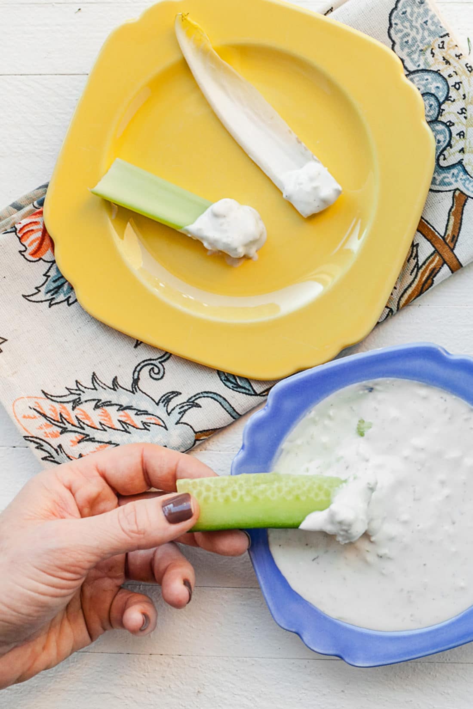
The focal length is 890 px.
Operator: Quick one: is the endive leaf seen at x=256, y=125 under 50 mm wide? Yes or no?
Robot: yes
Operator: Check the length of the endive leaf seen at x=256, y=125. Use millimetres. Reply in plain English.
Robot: The estimated length of the endive leaf seen at x=256, y=125 is 125 mm.
